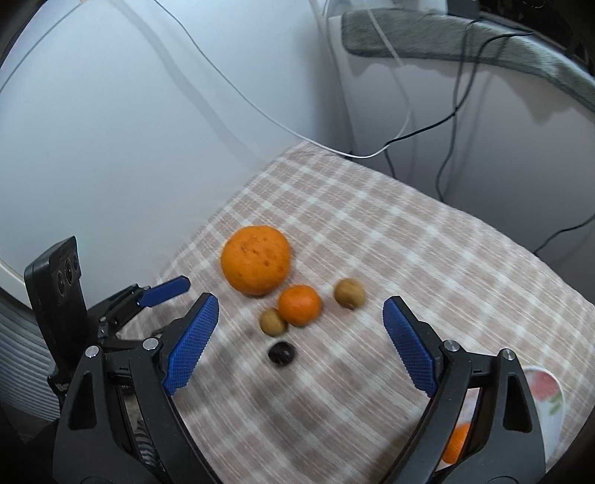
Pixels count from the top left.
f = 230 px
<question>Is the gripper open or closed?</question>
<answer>It is open.</answer>
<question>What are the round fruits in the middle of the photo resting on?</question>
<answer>They are resting on a checked cloth.</answer>
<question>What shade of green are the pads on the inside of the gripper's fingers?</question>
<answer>They're blue, not green.</answer>
<question>What's the distance from my viewpoint to the dark round fruit at 282,353?</question>
<answer>18.5 cm.</answer>
<question>Give me the difference in range between point 208,350 and point 334,414, the first being farther.</question>
<answer>6.6 cm.</answer>
<question>From where this photo was taken, how far away is point 367,347?</question>
<answer>18.0 cm.</answer>
<question>What's the length of the vector from the dark round fruit at 282,353 to point 334,414?</question>
<answer>7.5 cm.</answer>
